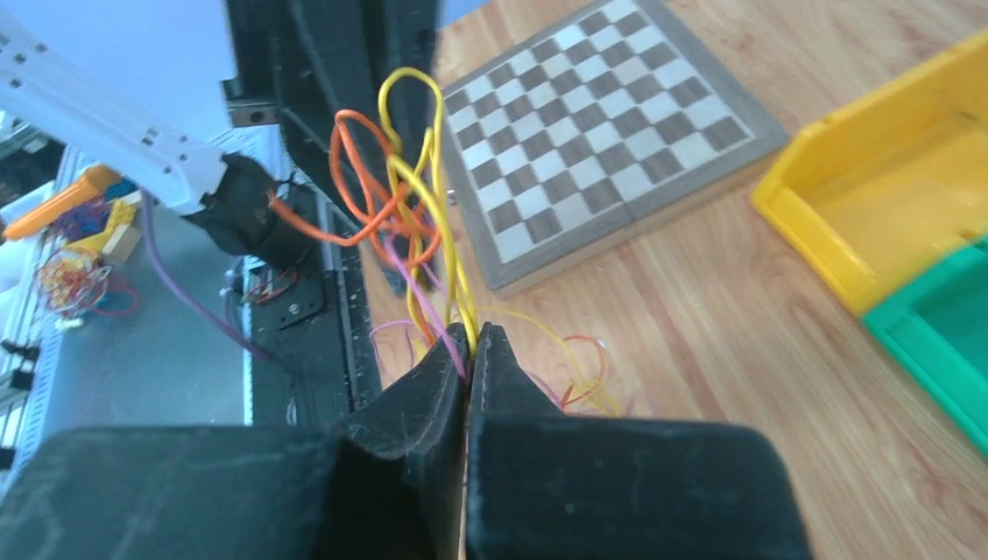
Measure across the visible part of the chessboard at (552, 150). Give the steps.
Physical span ≈ 28.4 cm
Endpoints: (460, 204), (715, 58)
Span in the image = √((715 − 460)² + (204 − 58)²) = 294 px
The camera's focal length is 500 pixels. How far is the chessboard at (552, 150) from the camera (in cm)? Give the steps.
Depth = focal length × physical span / span in the image = 500 × 28.4 / 294 = 48.3 cm
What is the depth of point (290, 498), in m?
0.03
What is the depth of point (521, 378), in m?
0.10
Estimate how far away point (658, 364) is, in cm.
40.0
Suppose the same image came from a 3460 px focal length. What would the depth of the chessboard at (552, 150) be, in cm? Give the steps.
Depth = focal length × physical span / span in the image = 3460 × 28.4 / 294 = 334.2 cm
